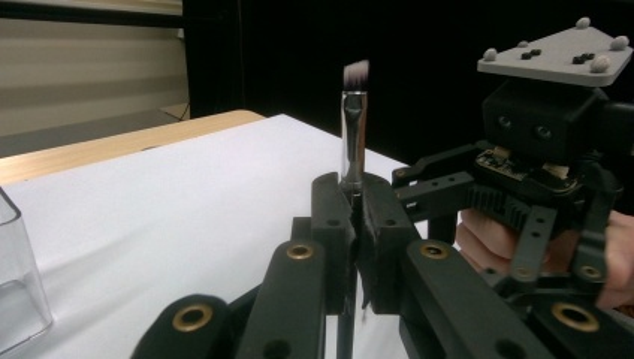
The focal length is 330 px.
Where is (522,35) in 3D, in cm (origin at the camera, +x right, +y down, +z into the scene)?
(55.4, -39.0, 86.9)

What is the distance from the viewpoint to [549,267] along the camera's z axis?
16.5 centimetres

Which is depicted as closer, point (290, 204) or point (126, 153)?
point (290, 204)

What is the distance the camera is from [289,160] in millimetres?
464

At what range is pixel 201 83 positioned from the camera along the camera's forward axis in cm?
132.8

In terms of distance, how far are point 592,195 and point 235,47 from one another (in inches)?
55.05

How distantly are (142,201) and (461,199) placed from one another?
0.295 meters

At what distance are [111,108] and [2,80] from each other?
0.382m

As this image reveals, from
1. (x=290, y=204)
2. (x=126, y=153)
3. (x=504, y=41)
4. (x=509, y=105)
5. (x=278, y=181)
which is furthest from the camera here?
(x=504, y=41)

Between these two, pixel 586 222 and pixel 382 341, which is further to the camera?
pixel 382 341

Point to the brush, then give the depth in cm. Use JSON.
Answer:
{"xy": [355, 127], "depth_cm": 9.0}

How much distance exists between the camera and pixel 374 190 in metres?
0.094

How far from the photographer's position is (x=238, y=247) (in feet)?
0.968

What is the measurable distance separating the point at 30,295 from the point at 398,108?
107.5 centimetres

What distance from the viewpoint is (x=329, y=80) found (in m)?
1.223

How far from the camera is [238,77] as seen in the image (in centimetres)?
141.7

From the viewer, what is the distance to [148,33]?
57.73 inches

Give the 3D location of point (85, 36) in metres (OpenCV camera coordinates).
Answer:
(-0.908, -0.560, 1.260)
